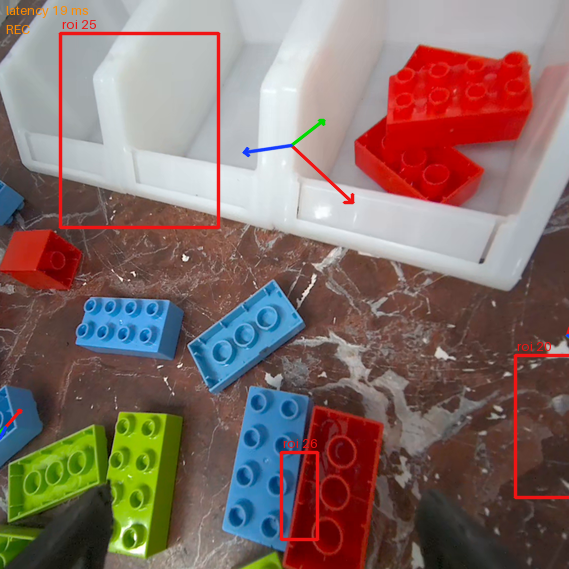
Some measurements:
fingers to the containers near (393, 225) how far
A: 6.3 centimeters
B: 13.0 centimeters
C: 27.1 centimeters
B: 13.0 centimeters
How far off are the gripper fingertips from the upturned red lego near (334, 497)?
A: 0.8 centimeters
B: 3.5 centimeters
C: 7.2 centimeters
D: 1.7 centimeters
C: 7.2 centimeters
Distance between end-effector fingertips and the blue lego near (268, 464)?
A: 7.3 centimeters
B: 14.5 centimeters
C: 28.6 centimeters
A: 7.3 centimeters
